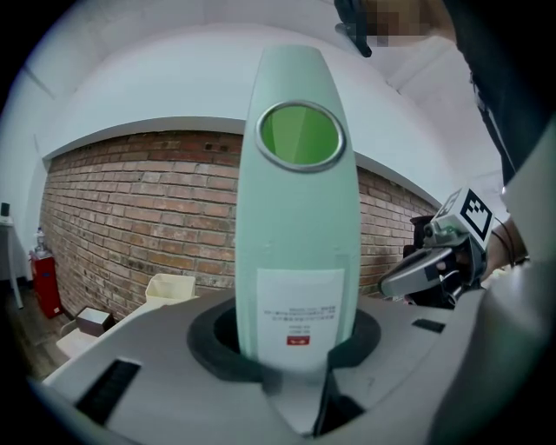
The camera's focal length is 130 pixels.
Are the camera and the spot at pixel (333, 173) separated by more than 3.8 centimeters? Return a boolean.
True
